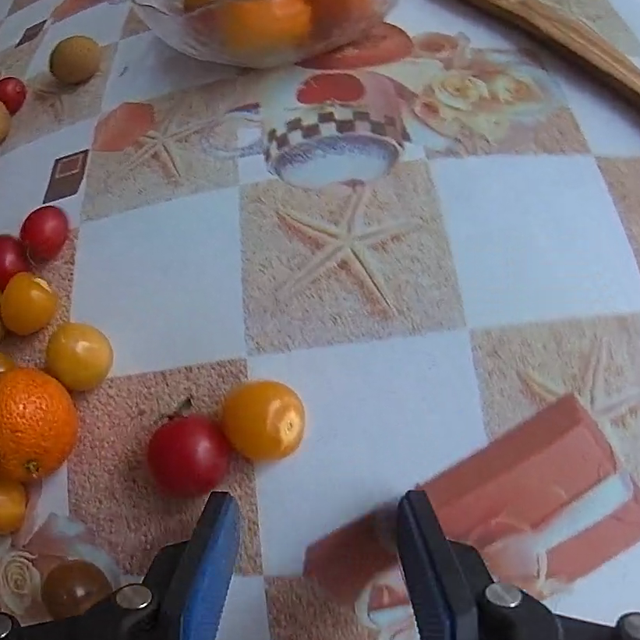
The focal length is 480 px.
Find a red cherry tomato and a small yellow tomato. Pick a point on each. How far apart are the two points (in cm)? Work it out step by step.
Red cherry tomato: at (186, 453), depth: about 11.8 cm
Small yellow tomato: at (264, 414), depth: about 11.9 cm
Offset across the image: about 2.2 cm
Depth offset = 11.9 - 11.8 = 0.1 cm
Distance = sqrt(offset across the image^2 + depth offset^2) = sqrt(2.2^2 + 0.1^2) = 2.2 cm
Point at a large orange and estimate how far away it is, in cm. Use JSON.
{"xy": [22, 421], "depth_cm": 11.5}
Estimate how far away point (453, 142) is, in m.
0.149
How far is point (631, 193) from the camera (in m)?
0.136
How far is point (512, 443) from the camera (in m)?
0.126
